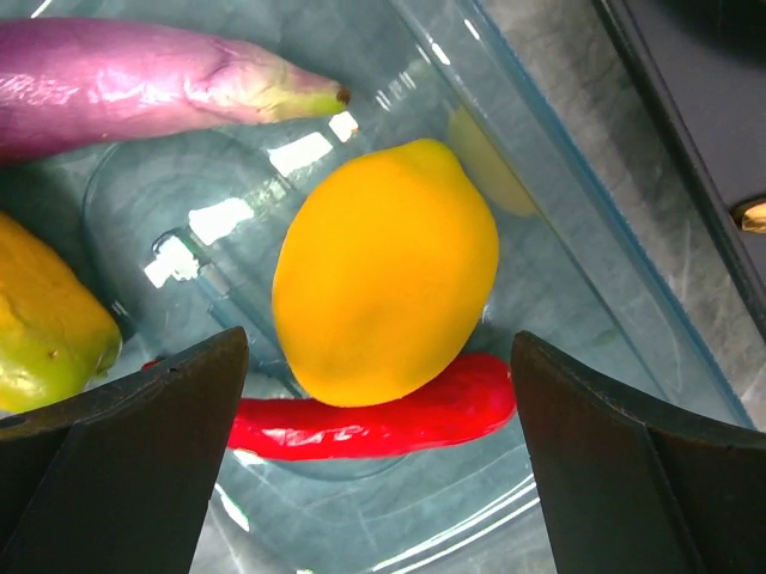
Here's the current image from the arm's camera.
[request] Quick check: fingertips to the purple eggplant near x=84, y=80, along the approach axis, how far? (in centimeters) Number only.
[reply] 5.4
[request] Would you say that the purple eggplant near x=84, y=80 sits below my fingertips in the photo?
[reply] no
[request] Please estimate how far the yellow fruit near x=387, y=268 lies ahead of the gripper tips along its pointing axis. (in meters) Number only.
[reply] 0.009
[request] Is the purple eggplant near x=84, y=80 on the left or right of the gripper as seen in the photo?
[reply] left
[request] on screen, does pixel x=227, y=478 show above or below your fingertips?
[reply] below
